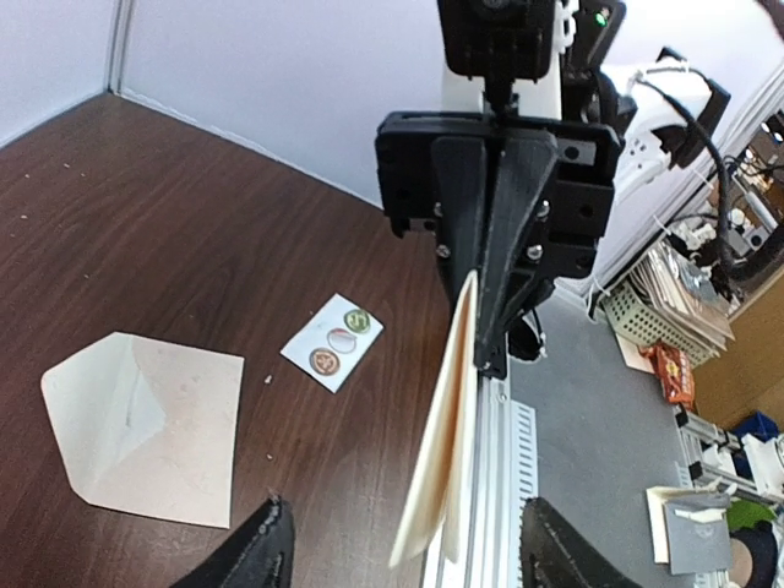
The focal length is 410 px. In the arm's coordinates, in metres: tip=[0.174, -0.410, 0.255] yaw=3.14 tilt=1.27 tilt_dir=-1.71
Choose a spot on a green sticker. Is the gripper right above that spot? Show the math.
Green sticker: at (358, 319)
Going straight down, the gripper lands at: (407, 520)
Offset right in the picture: about 0.043 m (measured parallel to the ground, though from here the point appears left of the landing spot)
Offset up in the picture: about 0.297 m
Picture right, in the arm's axes = (cos(yaw), sin(yaw)) = (cos(3.14), sin(3.14)) = (-1.000, 0.002)
Picture up, in the arm's axes = (-sin(yaw), cos(yaw)) = (-0.002, -1.000)
Move = offset right * picture right + offset up * picture up = 0.043 * (-1.000, 0.002) + 0.297 * (-0.002, -1.000) = (-0.044, -0.297) m
Target = tip + move = (0.174, -0.410) + (-0.044, -0.297) = (0.130, -0.707) m
Distance to move = sqrt((-0.044)^2 + (-0.297)^2) = 0.300 m
Lined up (within 0.02 m)? 0.300 >= 0.02, so no
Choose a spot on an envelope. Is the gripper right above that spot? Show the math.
Envelope: at (142, 409)
Going straight down, the gripper lands at: (407, 520)
Offset right in the picture: about -0.136 m
Offset up in the picture: about 0.119 m
Picture right, in the arm's axes = (cos(yaw), sin(yaw)) = (cos(3.14), sin(3.14)) = (-1.000, 0.002)
Picture up, in the arm's axes = (-sin(yaw), cos(yaw)) = (-0.002, -1.000)
Move = offset right * picture right + offset up * picture up = -0.136 * (-1.000, 0.002) + 0.119 * (-0.002, -1.000) = (0.136, -0.119) m
Target = tip + move = (0.174, -0.410) + (0.136, -0.119) = (0.310, -0.529) m
Distance to move = sqrt(0.136^2 + (-0.119)^2) = 0.181 m
Lined up (within 0.02 m)? 0.181 >= 0.02, so no
